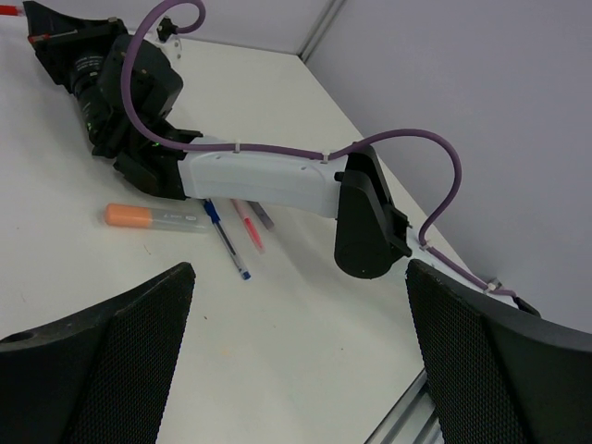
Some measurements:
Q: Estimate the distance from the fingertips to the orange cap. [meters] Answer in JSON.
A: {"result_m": 0.307}
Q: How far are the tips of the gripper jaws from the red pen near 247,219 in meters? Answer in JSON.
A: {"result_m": 0.351}
